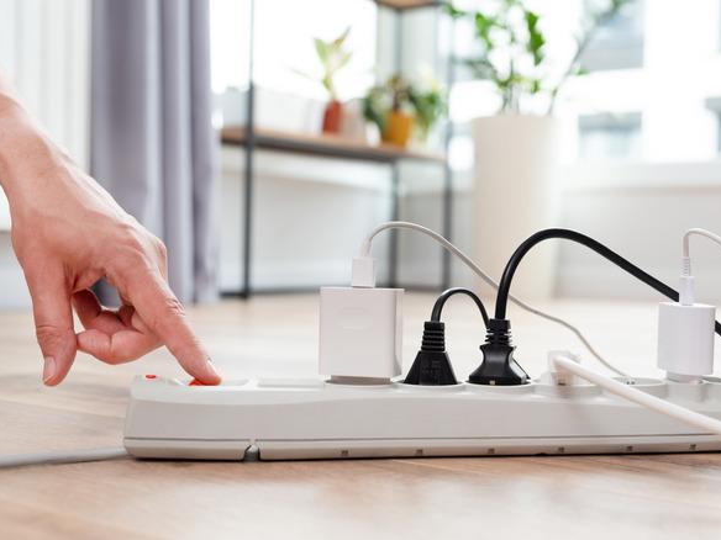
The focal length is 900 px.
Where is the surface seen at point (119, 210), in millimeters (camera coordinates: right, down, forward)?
(-191, -47, 723)

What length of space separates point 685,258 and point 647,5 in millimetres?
3183

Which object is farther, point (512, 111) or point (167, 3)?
point (512, 111)

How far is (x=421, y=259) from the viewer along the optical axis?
3.86 m

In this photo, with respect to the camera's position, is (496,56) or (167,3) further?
(496,56)

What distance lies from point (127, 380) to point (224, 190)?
2.01 metres

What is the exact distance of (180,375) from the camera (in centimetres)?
114

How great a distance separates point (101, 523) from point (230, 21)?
269 centimetres

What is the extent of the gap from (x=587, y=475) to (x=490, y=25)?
277cm

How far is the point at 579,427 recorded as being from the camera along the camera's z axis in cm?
65

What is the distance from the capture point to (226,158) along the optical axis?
2.99 meters

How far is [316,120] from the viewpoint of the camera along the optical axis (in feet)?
10.7

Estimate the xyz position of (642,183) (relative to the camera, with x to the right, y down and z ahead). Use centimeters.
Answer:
(105, -32, 332)

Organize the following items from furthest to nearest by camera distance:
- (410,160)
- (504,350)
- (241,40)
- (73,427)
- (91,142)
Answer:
1. (410,160)
2. (241,40)
3. (91,142)
4. (73,427)
5. (504,350)

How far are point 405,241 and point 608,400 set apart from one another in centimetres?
330

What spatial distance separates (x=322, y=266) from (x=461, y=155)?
2.91 ft

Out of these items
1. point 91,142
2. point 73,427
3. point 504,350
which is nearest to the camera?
point 504,350

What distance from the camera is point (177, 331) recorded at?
66 centimetres

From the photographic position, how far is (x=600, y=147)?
367 cm

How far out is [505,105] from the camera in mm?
3255

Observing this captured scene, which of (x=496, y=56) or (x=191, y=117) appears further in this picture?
(x=496, y=56)

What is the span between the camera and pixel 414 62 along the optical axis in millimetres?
3867

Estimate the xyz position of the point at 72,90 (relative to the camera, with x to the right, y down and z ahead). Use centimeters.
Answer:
(-73, -45, 231)
